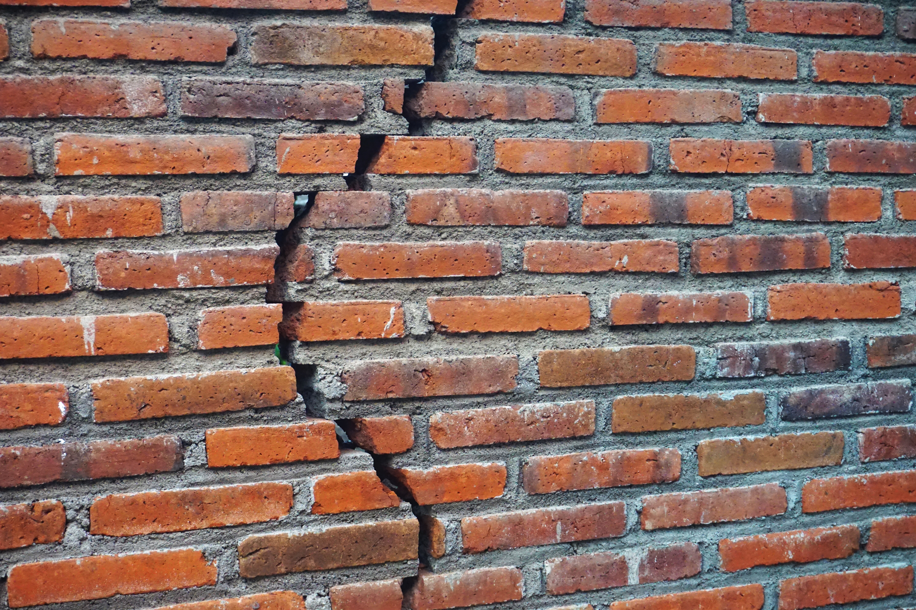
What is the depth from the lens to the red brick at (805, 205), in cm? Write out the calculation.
Edge pixels: (747, 202), (880, 205)
Actual size across the view ≈ 19.4 cm
Size in pixels = √((880 - 747)² + (205 - 202)²) = 133 px
Focal length ≈ 1530 px
Distance = focal length × actual size / size in pixels = 1530 × 19.4 / 133 = 223.2 cm
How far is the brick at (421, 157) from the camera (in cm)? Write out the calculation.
Edge pixels: (371, 161), (477, 161)
Actual size across the view ≈ 12.7 cm
Size in pixels = 477 - 371 = 106 px
Distance = focal length × actual size / size in pixels = 1530 × 12.7 / 106 = 183.3 cm
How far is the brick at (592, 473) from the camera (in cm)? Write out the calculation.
Edge pixels: (523, 476), (681, 461)
Actual size across the view ≈ 21.5 cm
Size in pixels = √((681 - 523)² + (476 - 461)²) = 159 px
Distance = focal length × actual size / size in pixels = 1530 × 21.5 / 159 = 206.9 cm
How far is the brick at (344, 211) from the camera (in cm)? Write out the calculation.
Edge pixels: (299, 221), (389, 221)
Actual size across the view ≈ 11.3 cm
Size in pixels = 389 - 299 = 90 px
Distance = focal length × actual size / size in pixels = 1530 × 11.3 / 90 = 192.1 cm
